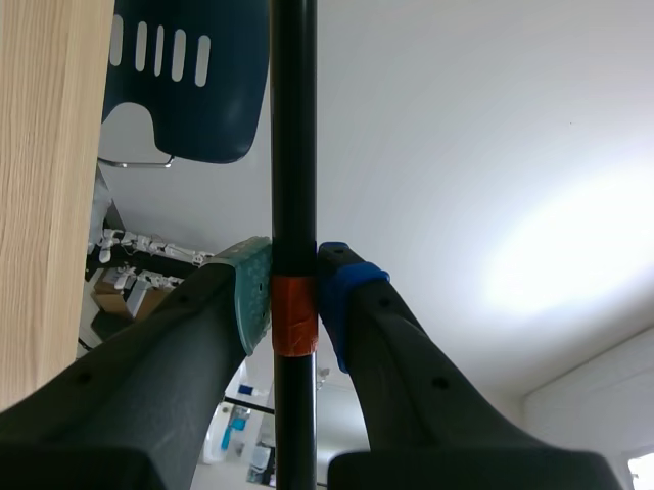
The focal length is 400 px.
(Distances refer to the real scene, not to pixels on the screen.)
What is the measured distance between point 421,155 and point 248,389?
1.765m

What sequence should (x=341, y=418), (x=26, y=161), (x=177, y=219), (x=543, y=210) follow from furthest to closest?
(x=341, y=418) > (x=177, y=219) > (x=543, y=210) > (x=26, y=161)

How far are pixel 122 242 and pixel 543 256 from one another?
1.759 meters

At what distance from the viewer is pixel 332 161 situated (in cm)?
139.5

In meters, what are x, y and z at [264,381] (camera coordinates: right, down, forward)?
(-0.427, 0.856, 2.460)

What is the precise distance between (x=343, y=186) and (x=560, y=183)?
726 mm

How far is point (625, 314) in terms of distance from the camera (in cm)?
171.2

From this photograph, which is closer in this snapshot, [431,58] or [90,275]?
[431,58]

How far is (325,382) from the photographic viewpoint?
2.480m

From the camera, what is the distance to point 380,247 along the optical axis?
169.4cm

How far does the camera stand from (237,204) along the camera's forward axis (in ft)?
5.364

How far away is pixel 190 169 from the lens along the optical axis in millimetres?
1541

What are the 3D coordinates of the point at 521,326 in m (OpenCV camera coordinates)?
(0.914, 0.406, 1.930)

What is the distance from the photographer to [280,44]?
0.350 ft

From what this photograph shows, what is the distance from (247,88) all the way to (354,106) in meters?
0.402

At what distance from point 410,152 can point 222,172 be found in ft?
2.312

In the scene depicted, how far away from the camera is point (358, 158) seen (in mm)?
1365

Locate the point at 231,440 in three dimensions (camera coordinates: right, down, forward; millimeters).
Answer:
(-575, 1116, 2234)

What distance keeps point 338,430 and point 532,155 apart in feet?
6.387

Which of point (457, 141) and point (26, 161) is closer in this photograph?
point (26, 161)

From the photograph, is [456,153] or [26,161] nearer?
[26,161]

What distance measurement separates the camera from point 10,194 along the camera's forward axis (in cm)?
38.4

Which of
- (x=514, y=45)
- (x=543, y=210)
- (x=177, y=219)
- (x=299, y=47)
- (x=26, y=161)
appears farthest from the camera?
(x=177, y=219)
